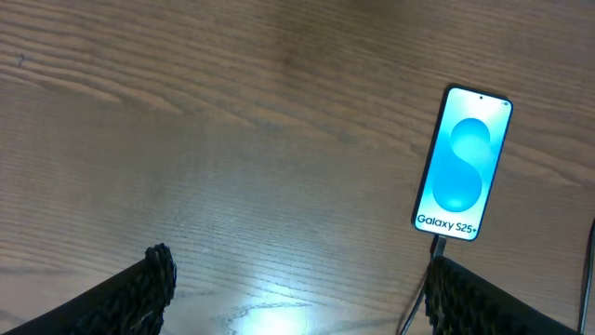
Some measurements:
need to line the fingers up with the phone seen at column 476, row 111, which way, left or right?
Right.
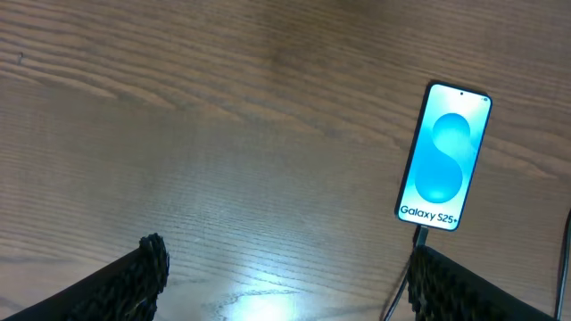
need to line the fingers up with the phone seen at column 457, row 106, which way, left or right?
Right.
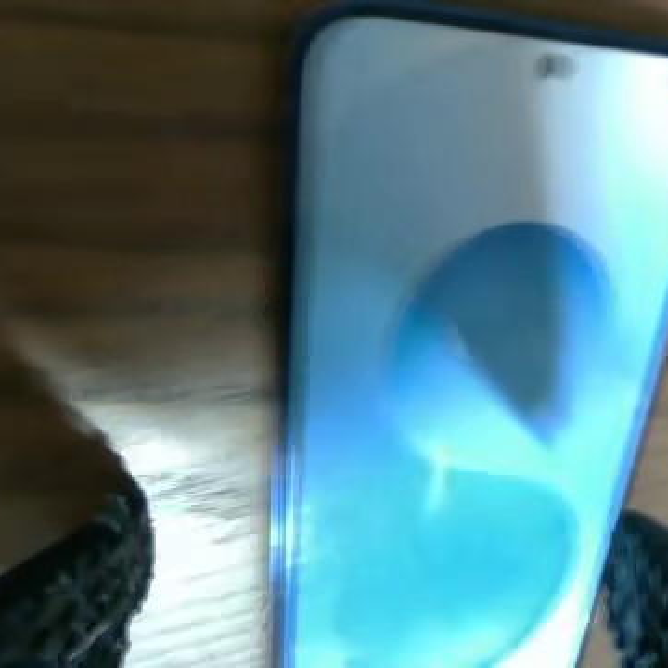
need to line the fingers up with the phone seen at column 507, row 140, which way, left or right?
Right.
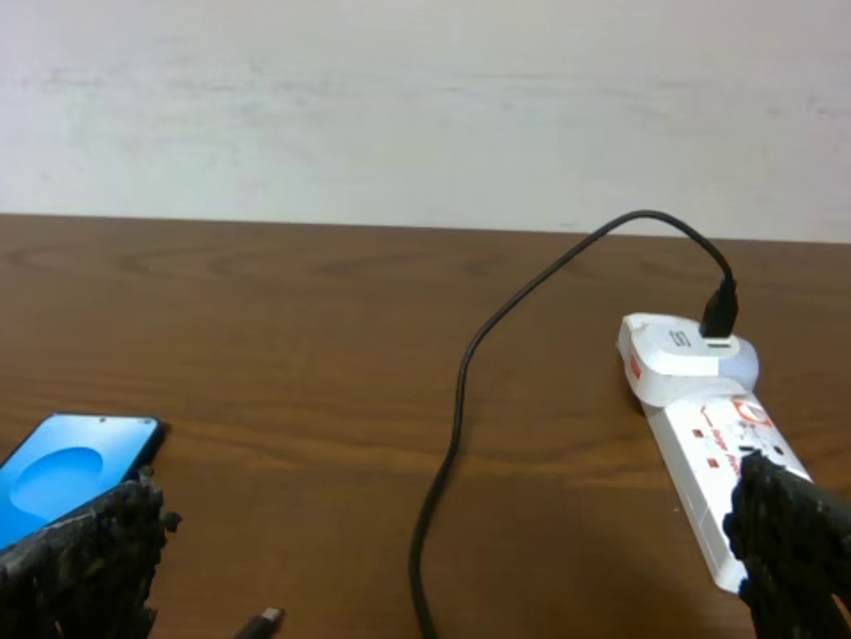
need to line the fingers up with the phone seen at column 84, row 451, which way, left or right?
Left.
